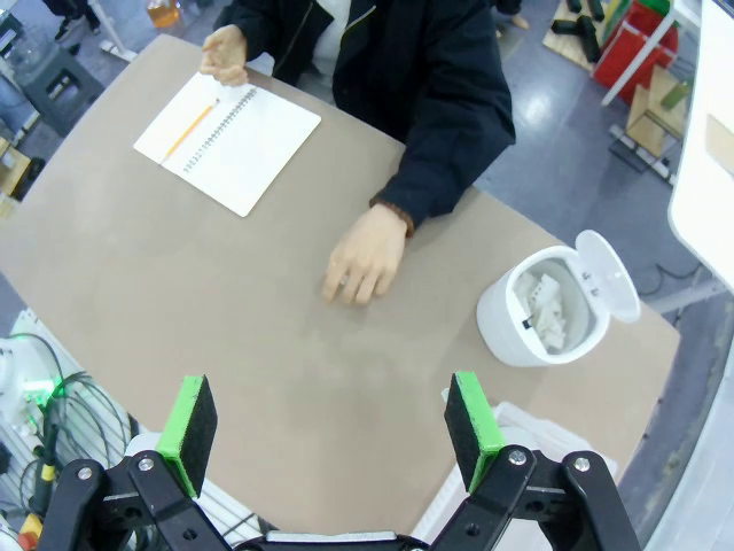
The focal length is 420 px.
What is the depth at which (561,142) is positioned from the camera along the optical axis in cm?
167.3

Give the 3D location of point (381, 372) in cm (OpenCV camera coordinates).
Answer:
(1.9, 12.0, 57.1)

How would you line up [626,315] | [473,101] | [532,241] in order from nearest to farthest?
1. [626,315]
2. [473,101]
3. [532,241]

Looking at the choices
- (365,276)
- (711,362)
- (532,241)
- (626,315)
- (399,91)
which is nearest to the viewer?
(626,315)

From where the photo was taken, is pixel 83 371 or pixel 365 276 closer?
pixel 365 276

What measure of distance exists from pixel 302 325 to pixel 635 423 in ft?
1.819

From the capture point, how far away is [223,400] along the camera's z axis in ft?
1.838

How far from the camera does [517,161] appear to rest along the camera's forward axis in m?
1.643

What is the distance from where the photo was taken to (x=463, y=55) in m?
0.540

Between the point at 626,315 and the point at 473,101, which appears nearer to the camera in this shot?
the point at 626,315

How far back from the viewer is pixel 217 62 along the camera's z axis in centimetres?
58.2

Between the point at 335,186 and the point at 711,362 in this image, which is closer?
the point at 335,186

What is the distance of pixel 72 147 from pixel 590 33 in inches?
91.14

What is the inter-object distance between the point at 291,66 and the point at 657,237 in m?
1.708

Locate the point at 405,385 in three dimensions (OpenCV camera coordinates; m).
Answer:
(0.052, 0.138, 0.568)

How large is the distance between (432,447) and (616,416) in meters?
0.304

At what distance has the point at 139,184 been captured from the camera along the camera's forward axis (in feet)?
2.070

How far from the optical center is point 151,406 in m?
0.555

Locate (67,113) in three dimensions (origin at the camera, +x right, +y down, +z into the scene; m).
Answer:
(-1.522, -0.874, 1.592)

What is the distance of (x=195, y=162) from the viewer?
0.637 metres

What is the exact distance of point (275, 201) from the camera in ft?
2.046

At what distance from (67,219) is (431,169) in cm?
64.1

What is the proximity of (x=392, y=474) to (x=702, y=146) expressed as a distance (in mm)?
927
